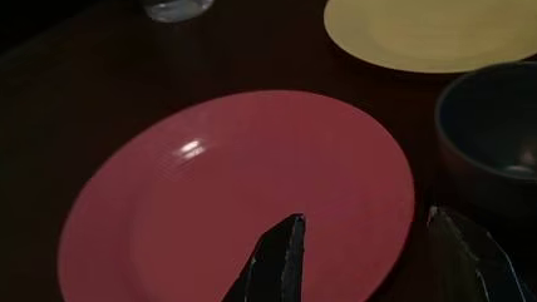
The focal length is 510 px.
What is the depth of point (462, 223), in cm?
9.6
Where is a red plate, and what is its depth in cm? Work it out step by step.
Pixel: (162, 229)
Edge pixels: (59, 264), (412, 188)
Size in the image = √((412 − 59)² + (264 − 188)²) = 361 px
Real size ≈ 19.4 cm
Distance = focal length × real size / size in the image = 510 × 19.4 / 361 = 27.4 cm
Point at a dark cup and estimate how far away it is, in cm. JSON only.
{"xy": [511, 152], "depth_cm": 28.9}
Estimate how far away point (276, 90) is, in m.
0.356
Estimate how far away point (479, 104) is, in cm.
28.2
